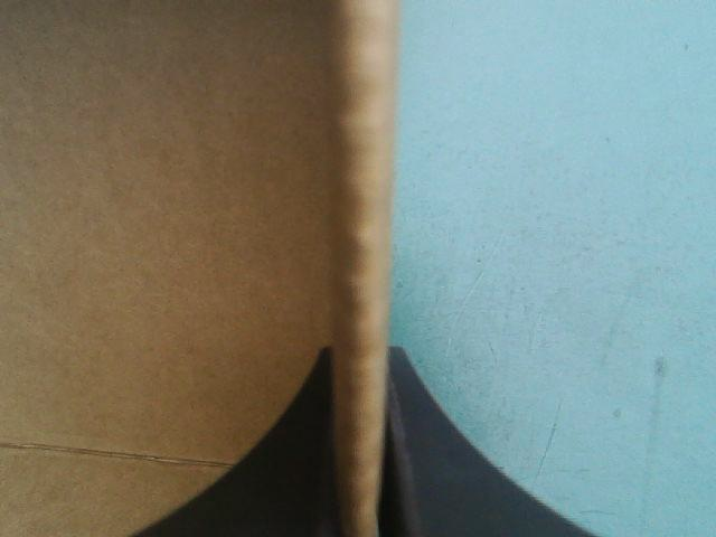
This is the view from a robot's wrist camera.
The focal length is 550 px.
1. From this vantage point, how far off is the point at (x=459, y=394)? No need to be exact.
Approximately 33 cm.
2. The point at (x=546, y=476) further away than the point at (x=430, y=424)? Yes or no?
Yes.
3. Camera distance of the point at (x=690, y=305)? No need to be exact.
Approximately 33 cm.
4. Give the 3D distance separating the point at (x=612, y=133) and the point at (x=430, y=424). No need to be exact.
Approximately 33 cm.
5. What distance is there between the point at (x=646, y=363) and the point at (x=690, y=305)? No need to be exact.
Approximately 5 cm.
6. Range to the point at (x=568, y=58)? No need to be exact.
Approximately 38 cm.
